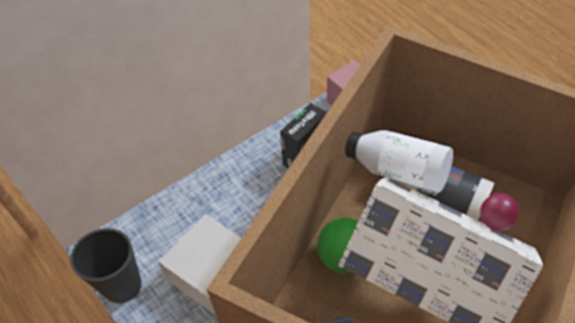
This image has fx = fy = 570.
As the crow flies, the ball at x=498, y=212 to the box at x=441, y=260 is 3.1 in.
Relative to the camera, the ball at x=498, y=212 sits at a depth of 22.2 in.
Measured from the camera, the box at x=441, y=260 is 21.6 in away.
Of point x=312, y=294 and point x=290, y=99, the more distant from the viewpoint is point x=290, y=99.
Of point x=457, y=213 and point x=428, y=97, the one with the larger depth is point x=428, y=97.
Point x=185, y=249 has a depth from the camera of 26.3 in.
From where the picture was taken, point x=346, y=173 is about 29.5 in away.
